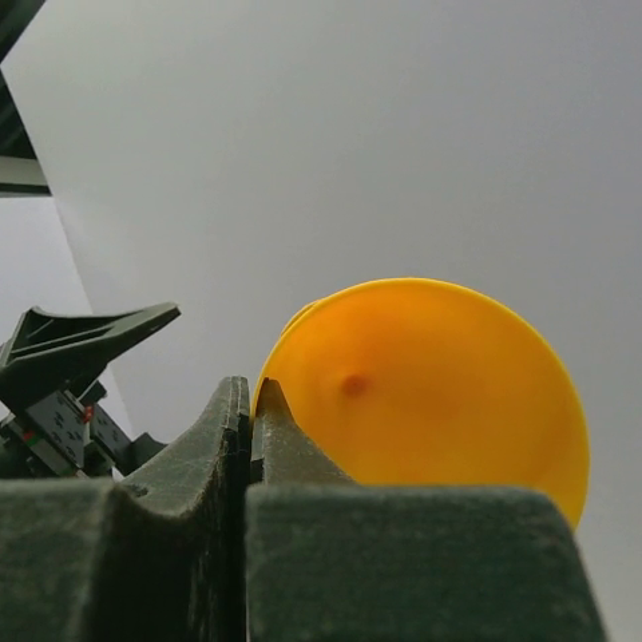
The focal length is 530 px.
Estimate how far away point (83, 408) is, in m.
0.32
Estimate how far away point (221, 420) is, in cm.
10.7
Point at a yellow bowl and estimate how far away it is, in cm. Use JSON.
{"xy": [417, 380], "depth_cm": 18.0}
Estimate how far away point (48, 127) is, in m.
0.94
